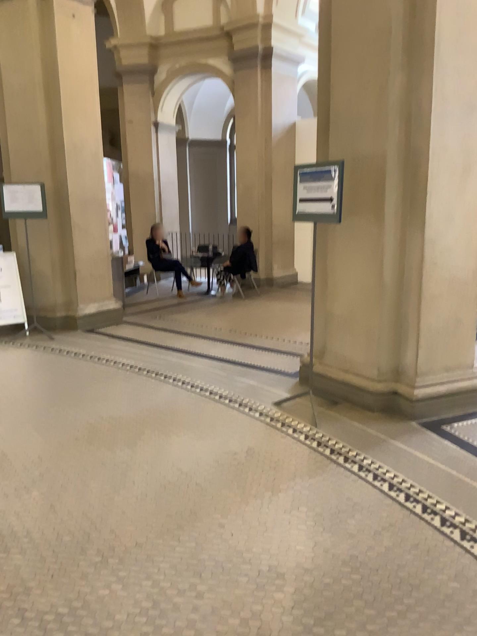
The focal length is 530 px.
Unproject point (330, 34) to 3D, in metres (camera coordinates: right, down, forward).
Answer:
(0.67, -2.08, 3.91)

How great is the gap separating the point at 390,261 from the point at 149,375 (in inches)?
92.8

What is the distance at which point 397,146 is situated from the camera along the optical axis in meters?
3.68

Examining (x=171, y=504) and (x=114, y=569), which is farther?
(x=171, y=504)

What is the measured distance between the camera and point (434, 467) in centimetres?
308

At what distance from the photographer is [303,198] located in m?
3.56

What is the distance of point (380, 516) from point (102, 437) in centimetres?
189

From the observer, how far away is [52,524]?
2592 mm

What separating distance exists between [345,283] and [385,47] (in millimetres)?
1683

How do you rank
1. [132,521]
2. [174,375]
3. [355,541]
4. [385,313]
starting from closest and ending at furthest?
[355,541] < [132,521] < [385,313] < [174,375]

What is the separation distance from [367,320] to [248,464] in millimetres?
1521

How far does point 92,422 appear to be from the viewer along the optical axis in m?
3.81

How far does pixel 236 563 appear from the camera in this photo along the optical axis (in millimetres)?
2295

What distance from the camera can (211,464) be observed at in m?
3.17

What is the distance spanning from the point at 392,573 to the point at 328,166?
251 centimetres

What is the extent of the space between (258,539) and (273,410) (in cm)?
158

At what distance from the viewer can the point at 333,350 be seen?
4.39 metres

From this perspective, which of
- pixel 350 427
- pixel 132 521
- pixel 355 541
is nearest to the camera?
pixel 355 541

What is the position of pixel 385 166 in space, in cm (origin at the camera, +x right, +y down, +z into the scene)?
(103, -106, 373)

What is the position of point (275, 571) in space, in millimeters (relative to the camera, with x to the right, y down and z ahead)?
(154, 1086, 2246)

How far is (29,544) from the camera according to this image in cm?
245

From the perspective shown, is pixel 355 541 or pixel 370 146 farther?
pixel 370 146
